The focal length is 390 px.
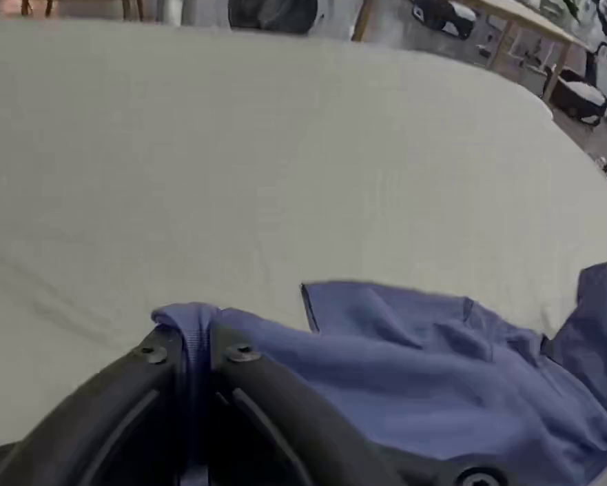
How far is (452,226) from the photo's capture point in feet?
1.806

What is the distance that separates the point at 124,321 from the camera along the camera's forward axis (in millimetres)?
312

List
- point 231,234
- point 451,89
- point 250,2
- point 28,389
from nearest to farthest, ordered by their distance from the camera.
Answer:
point 28,389 < point 231,234 < point 451,89 < point 250,2

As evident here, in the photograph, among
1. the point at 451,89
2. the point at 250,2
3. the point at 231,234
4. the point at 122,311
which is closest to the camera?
the point at 122,311

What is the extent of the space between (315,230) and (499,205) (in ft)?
1.186

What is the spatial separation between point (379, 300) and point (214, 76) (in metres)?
0.467

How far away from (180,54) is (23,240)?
50.2 centimetres

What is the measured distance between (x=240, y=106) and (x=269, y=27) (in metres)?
0.962

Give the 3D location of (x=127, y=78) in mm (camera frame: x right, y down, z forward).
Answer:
(-277, -260, 542)

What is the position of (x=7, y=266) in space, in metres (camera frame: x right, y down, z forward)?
(-0.261, 0.035, 0.287)

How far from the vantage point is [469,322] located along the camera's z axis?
17.23 inches

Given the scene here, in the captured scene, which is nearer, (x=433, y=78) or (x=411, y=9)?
(x=433, y=78)

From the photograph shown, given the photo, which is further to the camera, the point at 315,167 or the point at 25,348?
the point at 315,167

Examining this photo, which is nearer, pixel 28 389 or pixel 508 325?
pixel 28 389

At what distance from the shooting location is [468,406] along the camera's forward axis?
1.014 ft

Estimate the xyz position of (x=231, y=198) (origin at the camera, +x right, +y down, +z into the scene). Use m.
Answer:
(-0.082, -0.051, 0.447)

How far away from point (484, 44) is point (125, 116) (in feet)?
15.737

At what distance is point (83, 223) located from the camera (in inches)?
13.82

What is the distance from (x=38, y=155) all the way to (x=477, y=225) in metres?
0.607

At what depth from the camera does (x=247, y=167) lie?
1.616 feet

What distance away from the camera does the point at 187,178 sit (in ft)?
1.454

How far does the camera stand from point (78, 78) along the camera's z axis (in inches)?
19.72

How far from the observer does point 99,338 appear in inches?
11.56
